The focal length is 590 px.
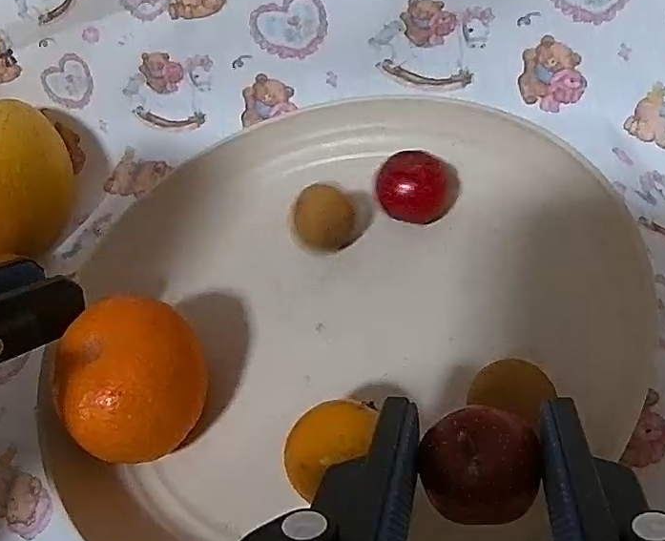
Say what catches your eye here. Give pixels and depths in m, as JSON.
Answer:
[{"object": "dark red apple", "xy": [481, 468], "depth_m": 0.100}]

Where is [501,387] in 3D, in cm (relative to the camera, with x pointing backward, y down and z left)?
(-13.7, 2.9, -4.1)

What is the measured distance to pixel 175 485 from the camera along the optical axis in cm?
16.7

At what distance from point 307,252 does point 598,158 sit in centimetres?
13.1

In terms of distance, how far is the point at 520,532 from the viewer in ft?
0.38

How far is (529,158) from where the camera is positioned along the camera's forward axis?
18.9 centimetres

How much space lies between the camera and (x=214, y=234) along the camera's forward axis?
229 millimetres

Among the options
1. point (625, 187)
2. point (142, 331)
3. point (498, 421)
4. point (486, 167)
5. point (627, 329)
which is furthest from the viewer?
point (625, 187)

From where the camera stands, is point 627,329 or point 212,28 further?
point 212,28

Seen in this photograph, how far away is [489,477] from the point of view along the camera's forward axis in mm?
99

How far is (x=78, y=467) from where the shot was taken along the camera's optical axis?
0.16 meters

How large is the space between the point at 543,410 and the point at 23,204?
0.812 ft

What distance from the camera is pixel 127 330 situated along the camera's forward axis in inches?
6.27

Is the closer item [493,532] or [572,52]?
[493,532]

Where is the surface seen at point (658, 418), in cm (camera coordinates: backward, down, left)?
(-14.0, 4.2, -8.8)

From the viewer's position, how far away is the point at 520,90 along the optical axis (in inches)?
9.53

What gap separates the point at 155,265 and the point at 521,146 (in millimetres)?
144

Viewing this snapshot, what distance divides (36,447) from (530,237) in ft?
0.65
